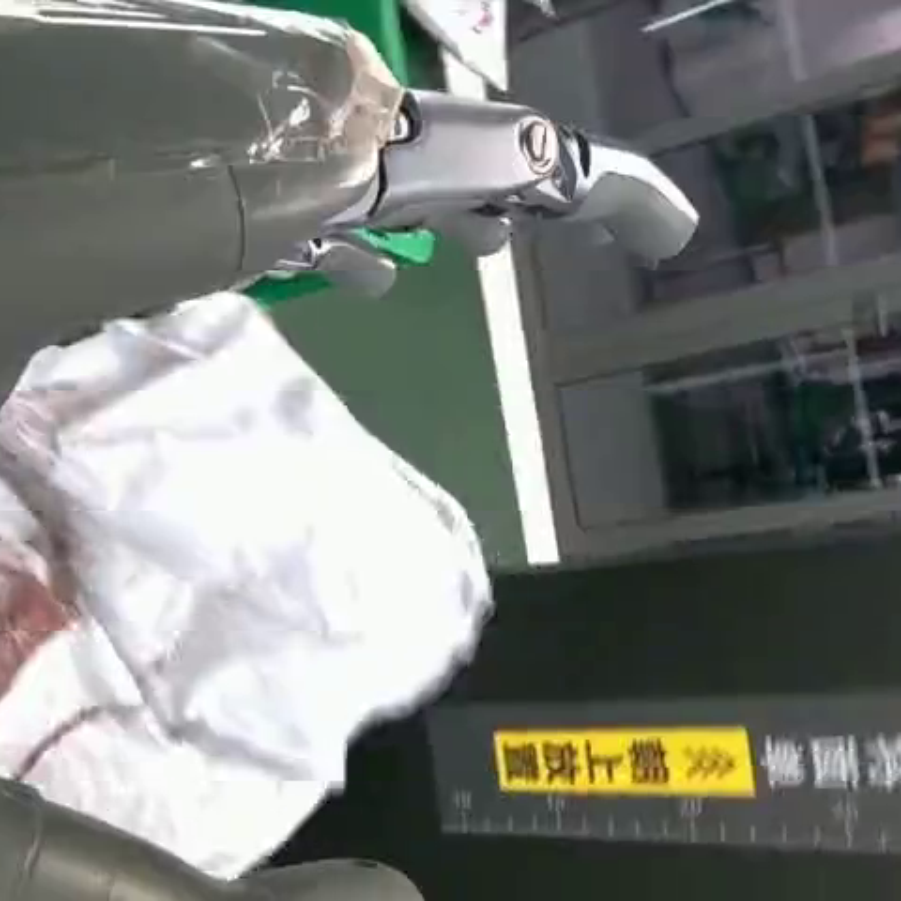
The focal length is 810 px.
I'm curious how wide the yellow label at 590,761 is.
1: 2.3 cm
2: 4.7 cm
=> 1
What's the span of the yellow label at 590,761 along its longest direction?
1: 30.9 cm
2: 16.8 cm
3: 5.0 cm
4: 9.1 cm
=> 4
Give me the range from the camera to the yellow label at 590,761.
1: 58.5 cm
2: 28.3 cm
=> 2
